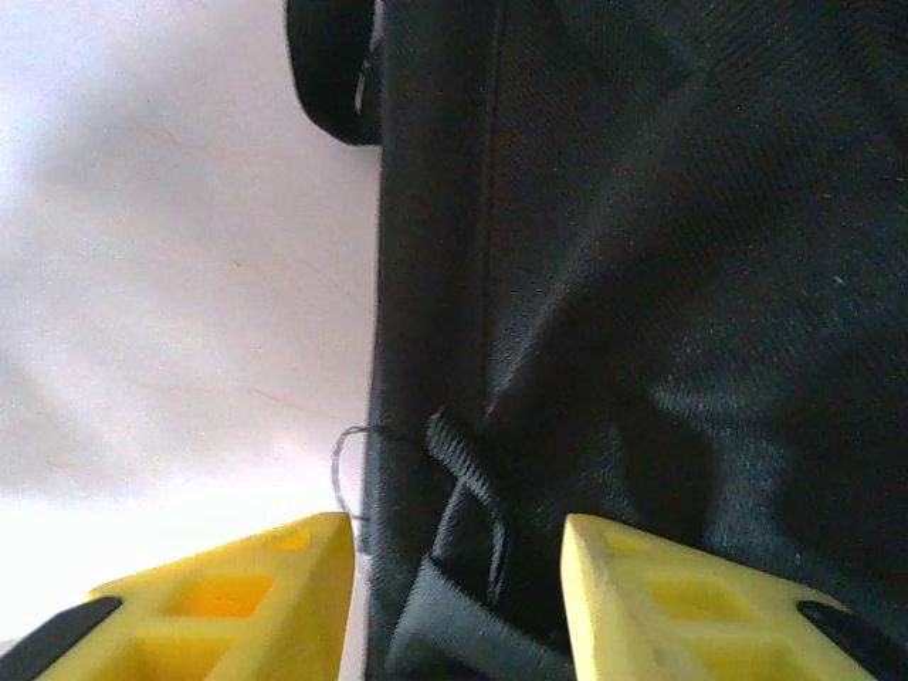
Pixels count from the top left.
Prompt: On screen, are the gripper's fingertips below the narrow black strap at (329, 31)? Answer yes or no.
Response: Yes

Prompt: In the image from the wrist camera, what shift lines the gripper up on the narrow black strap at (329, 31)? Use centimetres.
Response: 3.7 cm left / 8.0 cm up

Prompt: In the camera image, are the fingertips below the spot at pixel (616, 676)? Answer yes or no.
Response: No

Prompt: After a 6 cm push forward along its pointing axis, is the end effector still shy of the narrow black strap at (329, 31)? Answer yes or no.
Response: Yes

